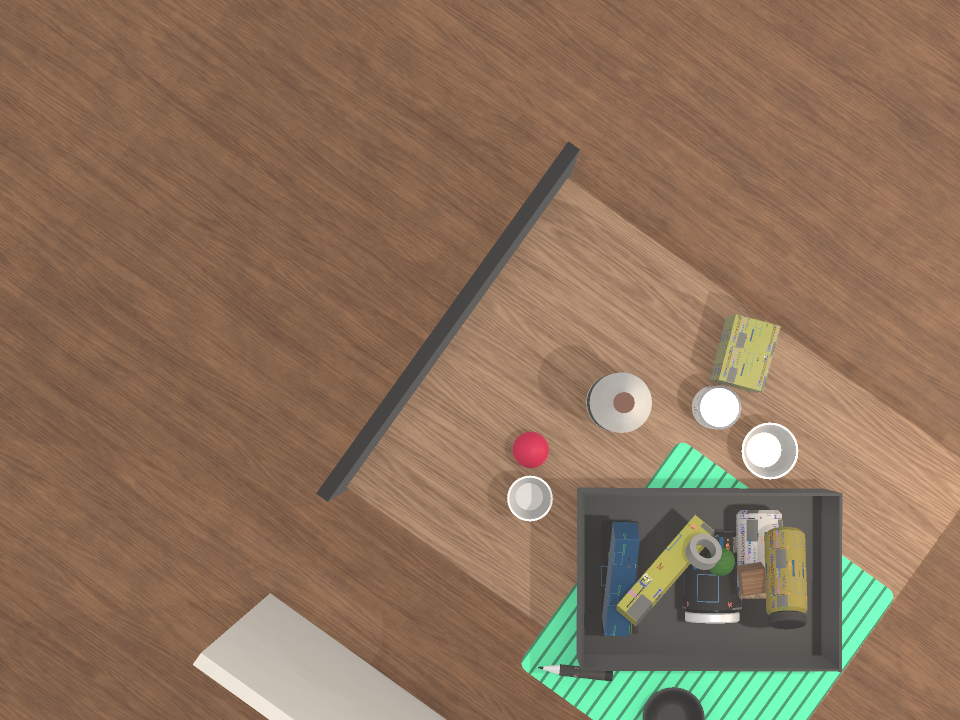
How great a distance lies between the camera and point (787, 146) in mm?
5078

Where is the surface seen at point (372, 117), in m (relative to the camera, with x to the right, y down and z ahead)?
(-0.197, -0.443, 5.082)

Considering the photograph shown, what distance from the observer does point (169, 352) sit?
16.658 ft

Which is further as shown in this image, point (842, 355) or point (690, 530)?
point (842, 355)

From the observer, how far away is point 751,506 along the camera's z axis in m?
4.27

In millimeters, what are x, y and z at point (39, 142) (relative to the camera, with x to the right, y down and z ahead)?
(-806, -398, 5084)

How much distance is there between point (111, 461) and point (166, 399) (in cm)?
15.1

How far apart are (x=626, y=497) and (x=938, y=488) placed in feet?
1.57

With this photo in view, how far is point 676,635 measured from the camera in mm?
4270

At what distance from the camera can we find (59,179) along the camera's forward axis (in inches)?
200.12

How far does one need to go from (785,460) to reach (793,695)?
1.198 ft

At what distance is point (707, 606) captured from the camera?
4.18 meters

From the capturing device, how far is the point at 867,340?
507.2 cm

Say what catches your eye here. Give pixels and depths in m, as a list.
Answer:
- ball (530, 449): 4.222 m
- cube (751, 578): 4.104 m

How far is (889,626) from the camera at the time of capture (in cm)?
506.4

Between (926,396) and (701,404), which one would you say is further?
(926,396)

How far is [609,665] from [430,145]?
4.364 feet
